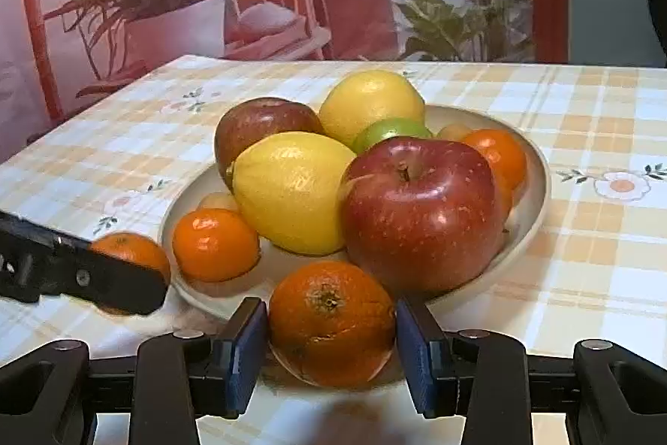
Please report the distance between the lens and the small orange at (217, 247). 25.4 centimetres
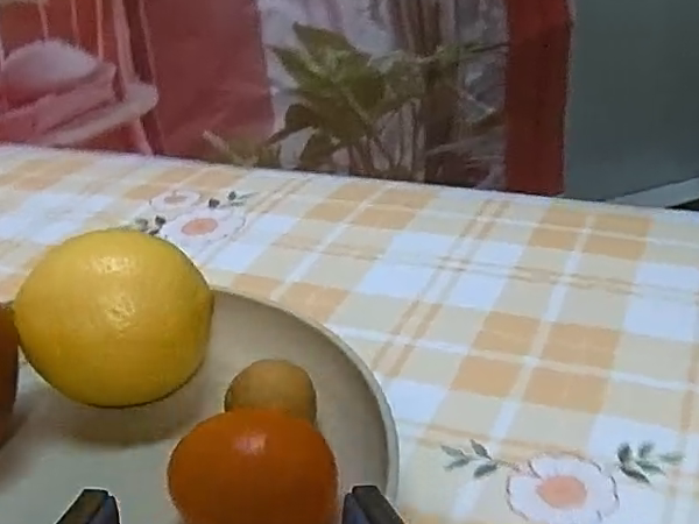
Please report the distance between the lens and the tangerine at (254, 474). 20.5 centimetres
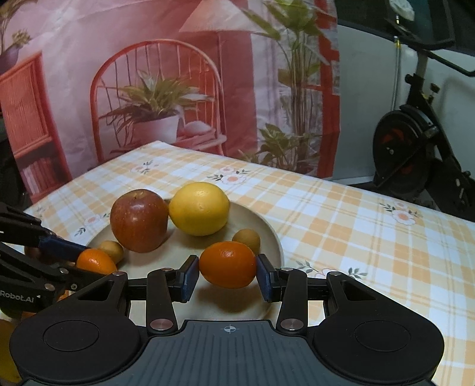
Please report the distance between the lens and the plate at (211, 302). 16.7 centimetres
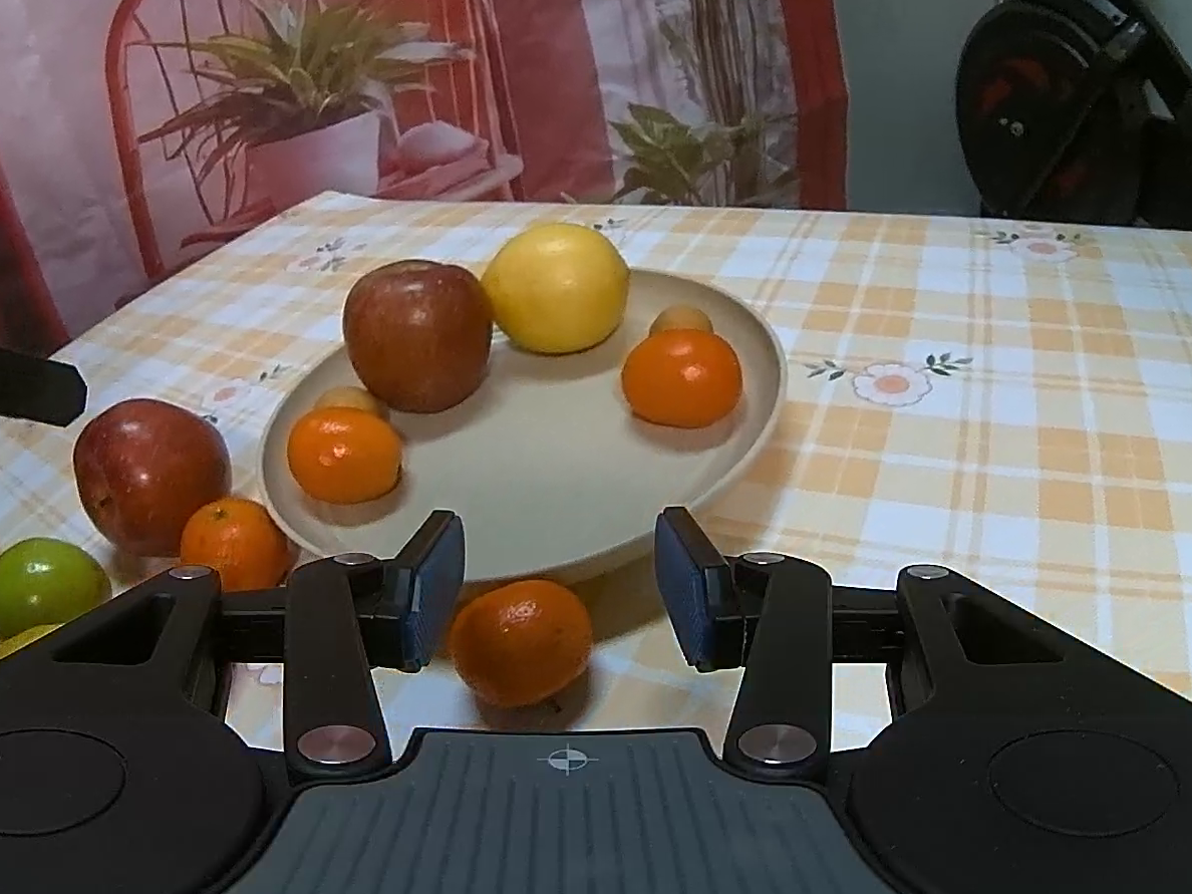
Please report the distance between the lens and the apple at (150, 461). 23.4 centimetres
